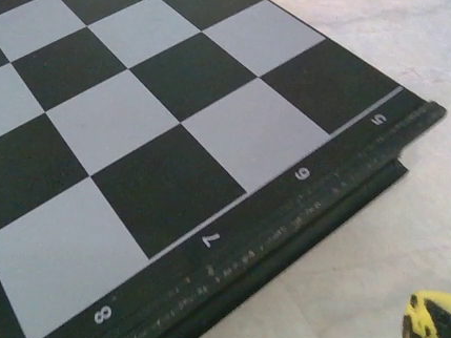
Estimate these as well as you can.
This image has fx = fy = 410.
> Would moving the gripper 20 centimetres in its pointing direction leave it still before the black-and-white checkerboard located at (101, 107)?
no
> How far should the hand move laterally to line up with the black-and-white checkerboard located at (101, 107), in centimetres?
Approximately 4 centimetres left.
